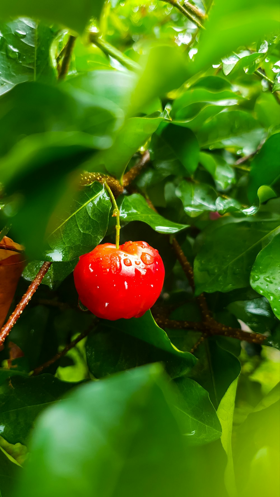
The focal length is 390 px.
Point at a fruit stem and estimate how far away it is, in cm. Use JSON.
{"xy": [114, 214], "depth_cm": 9.3}
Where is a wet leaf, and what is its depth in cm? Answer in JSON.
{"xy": [146, 215], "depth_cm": 10.4}
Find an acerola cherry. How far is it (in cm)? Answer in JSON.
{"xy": [119, 279], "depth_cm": 9.0}
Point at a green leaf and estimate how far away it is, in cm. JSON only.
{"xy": [126, 353], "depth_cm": 10.7}
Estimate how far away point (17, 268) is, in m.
0.10
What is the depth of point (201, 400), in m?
0.10
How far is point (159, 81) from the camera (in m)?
0.05
